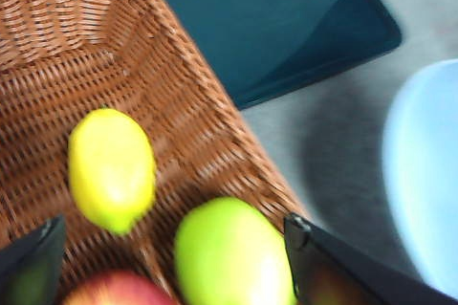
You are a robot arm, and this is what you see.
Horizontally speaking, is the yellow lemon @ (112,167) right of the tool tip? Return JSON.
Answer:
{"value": false}
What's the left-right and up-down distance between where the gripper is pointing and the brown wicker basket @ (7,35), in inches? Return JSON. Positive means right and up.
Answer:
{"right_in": -4.8, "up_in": 1.3}
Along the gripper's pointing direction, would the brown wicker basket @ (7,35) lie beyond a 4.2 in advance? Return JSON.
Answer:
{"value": true}
